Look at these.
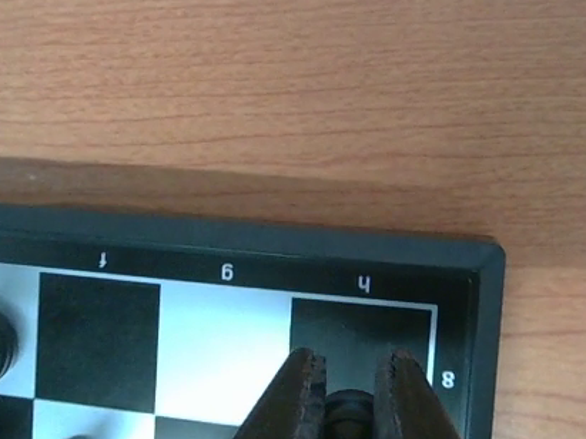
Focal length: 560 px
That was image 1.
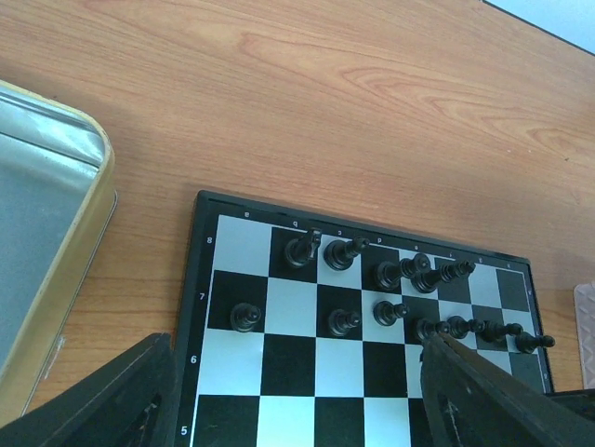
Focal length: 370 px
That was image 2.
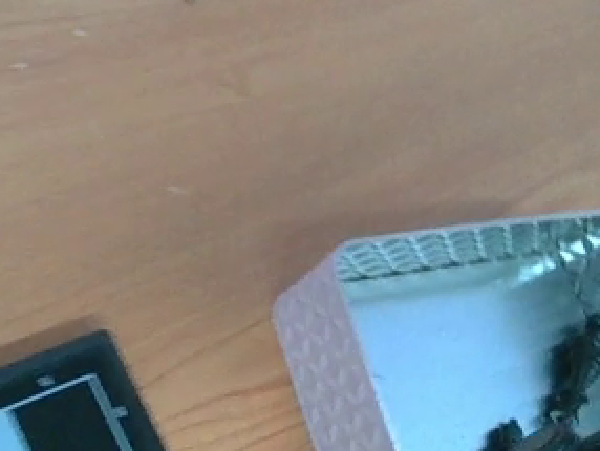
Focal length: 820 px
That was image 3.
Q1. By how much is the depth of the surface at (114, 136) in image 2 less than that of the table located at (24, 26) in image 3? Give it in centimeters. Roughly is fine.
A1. 13 cm

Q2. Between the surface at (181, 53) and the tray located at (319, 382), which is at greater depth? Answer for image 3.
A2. the surface at (181, 53)

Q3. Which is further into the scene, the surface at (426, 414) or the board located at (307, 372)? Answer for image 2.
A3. the board located at (307, 372)

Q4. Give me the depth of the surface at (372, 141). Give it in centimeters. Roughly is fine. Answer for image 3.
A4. 42 cm

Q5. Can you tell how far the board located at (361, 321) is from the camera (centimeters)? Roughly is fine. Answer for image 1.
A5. 13 cm

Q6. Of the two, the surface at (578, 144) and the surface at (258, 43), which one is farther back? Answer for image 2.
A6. the surface at (578, 144)

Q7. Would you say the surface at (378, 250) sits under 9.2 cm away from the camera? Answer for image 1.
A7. nope

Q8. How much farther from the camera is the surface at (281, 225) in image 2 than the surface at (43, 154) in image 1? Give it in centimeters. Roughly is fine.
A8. 7 cm

